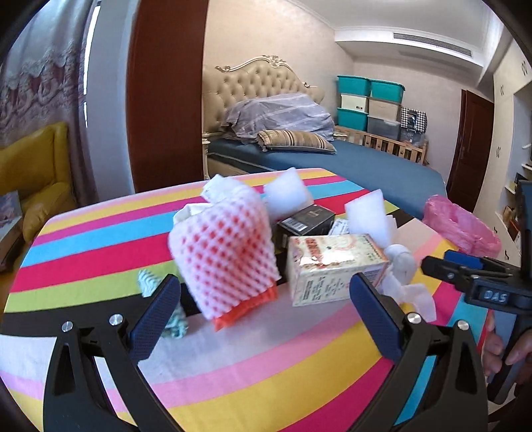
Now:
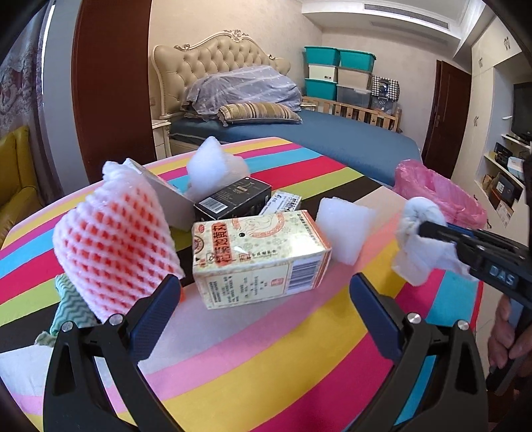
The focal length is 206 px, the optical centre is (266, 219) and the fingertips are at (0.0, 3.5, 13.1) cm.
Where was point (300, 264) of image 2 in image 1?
[370, 270]
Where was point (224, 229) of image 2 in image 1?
[314, 242]
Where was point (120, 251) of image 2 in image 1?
[236, 254]
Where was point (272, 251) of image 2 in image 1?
[352, 260]
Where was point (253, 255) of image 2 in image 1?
[340, 262]
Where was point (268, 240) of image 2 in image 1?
[348, 253]
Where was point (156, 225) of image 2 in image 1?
[267, 236]
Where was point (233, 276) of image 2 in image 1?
[326, 277]
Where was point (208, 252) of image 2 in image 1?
[308, 258]
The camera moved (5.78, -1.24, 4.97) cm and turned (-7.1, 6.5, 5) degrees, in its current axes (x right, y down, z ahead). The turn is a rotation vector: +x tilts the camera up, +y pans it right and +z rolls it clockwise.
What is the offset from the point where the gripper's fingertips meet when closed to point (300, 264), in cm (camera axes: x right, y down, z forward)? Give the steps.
Match in image 1: (370, 270)
Lens distortion: too large to triangulate
Estimated depth: about 14.3 cm
Right of the camera: about 2.5 cm
Down from the camera: about 3.2 cm
From the fingertips = (right, down, depth) - fingertips = (2.5, 3.2, 14.3) - (0.0, 3.5, 13.1) = (2.5, -0.3, 1.2) cm
Would closing now pinch that exact spot? maybe
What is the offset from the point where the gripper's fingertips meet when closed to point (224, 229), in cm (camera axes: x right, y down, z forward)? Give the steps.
Match in image 1: (314, 242)
Lens distortion: small
With the camera's turn undone = (314, 242) rotated by (7.1, -6.5, -5) degrees = (290, 213)
Parallax in x = 290 - 224 = 66 px
Pixels from centre = 290 - 266 = 24 px
Depth = (focal length * move right - pixels from centre * move ahead) / parallax = (206 * 5.78 - 24 * 4.97) / 66 = (1190.68 - 119.28) / 66 = 1071.4 / 66 = 16.2 cm
Right of the camera = (x - centre x) * depth / focal length = (224 - 266) * 16.2 / 206 = -3.3 cm
Down from the camera = (y - centre y) * depth / focal length = (229 - 219) * 16.2 / 206 = 0.8 cm
From the fingertips = (right, down, depth) - fingertips = (-3.3, 0.8, 16.2) - (0.0, 3.5, 13.1) = (-3.3, -2.7, 3.1) cm
Would closing now pinch that exact spot? no
